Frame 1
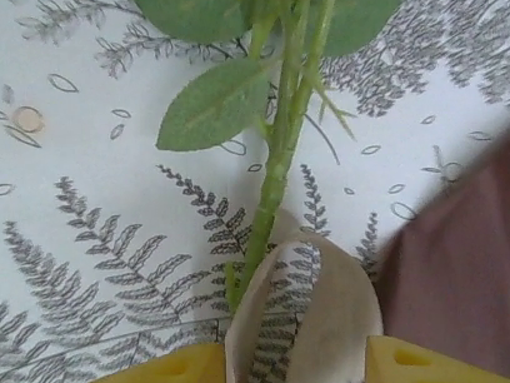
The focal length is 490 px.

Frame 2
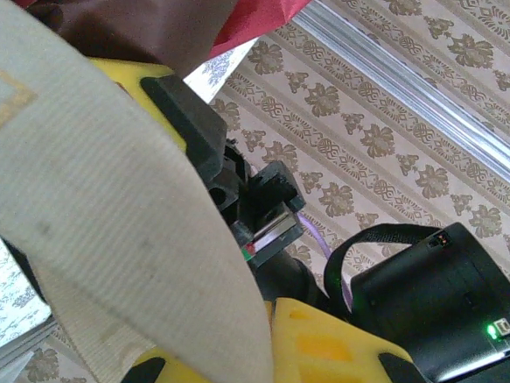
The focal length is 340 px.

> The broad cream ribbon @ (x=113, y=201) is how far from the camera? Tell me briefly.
Approximately 49 millimetres.
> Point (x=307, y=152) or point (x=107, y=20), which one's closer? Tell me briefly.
The closer one is point (x=107, y=20).
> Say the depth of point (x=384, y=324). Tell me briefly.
The depth is 143 millimetres.
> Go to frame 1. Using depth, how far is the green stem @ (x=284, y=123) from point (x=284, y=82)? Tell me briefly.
They're about 11 millimetres apart.
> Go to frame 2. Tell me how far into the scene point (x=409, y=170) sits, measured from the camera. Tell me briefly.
It's roughly 655 millimetres from the lens.
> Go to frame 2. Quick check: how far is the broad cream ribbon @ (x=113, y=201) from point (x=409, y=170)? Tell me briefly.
The distance is about 687 millimetres.
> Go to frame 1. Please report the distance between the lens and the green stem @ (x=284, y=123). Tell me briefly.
It's 135 millimetres away.
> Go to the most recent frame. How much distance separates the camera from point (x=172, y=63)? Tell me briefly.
It's 150 millimetres away.
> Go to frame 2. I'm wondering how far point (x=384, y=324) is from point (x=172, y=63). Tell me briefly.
Roughly 145 millimetres.
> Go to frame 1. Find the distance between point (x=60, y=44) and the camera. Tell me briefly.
Somewhere near 140 millimetres.
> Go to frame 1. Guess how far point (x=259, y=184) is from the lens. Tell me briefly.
Point (x=259, y=184) sits about 151 millimetres away.
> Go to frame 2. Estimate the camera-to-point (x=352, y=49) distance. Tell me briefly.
Looks like 636 millimetres.
